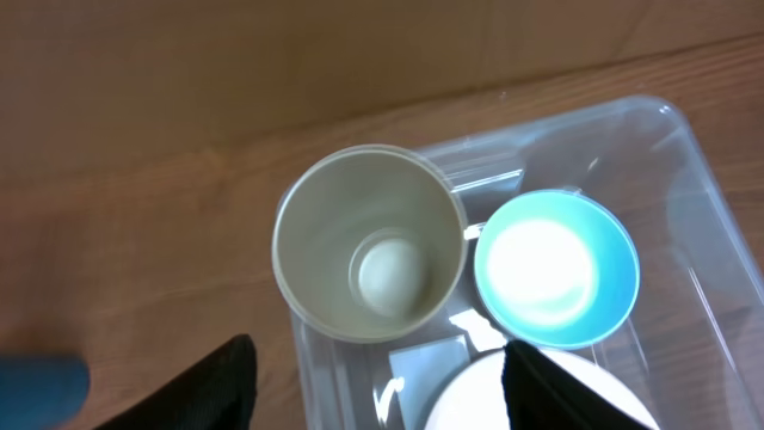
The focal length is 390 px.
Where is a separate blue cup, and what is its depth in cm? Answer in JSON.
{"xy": [555, 252], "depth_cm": 33.6}
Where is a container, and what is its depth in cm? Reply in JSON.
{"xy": [614, 149], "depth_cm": 28.4}
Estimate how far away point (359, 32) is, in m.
0.31
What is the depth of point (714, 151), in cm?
37.2
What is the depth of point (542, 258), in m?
0.34
